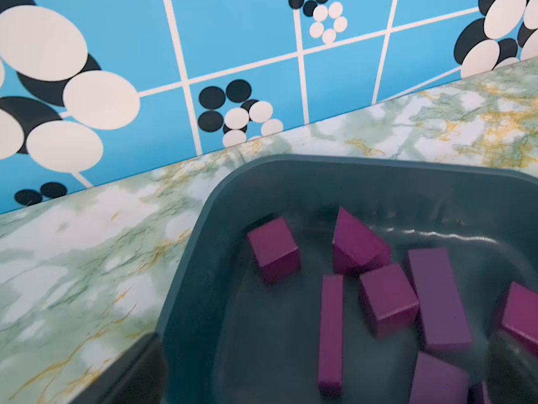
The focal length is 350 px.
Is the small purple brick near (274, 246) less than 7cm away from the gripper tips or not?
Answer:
no
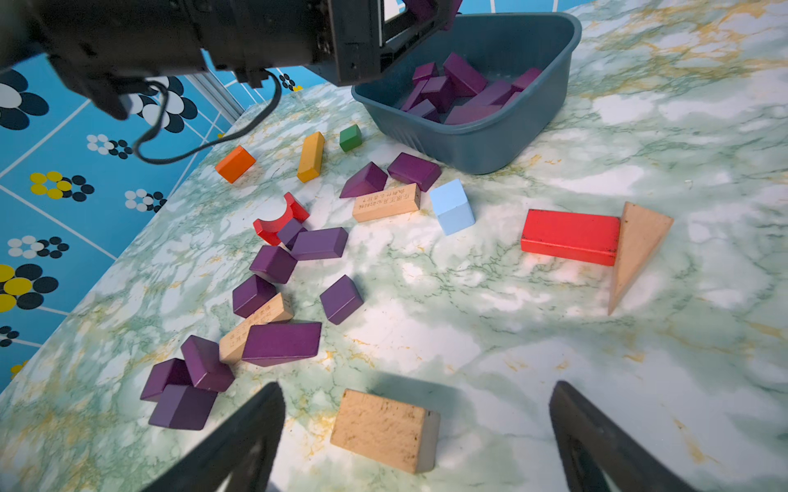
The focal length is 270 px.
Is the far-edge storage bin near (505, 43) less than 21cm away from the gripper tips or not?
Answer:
no
